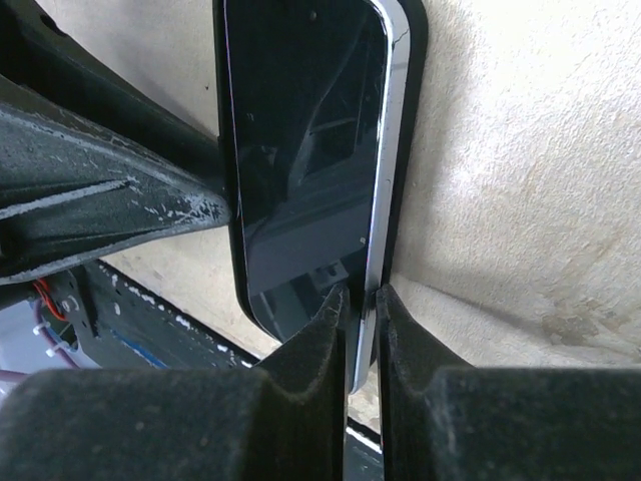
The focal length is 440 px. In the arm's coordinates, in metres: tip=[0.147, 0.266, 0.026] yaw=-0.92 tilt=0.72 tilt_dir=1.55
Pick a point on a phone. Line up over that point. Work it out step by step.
Phone: at (321, 57)
Spot straight below the gripper: (392, 269)
Offset right in the picture ≈ -0.019 m
Offset up in the picture ≈ 0.074 m
Picture right, in the arm's axes = (cos(yaw), sin(yaw)) = (cos(-0.92), sin(-0.92)) = (0.606, -0.796)
Picture up, in the arm's axes = (-sin(yaw), cos(yaw)) = (0.796, 0.606)
Move = offset right × picture right + offset up × picture up = -0.019 × (0.606, -0.796) + 0.074 × (0.796, 0.606) = (0.047, 0.060) m
Goal = tip + move = (0.147, 0.266) + (0.047, 0.060) = (0.194, 0.326) m
Length of the move = √(0.047² + 0.060²) = 0.076 m
Lined up already (within 0.02 m)? 0.076 ≥ 0.02, so no
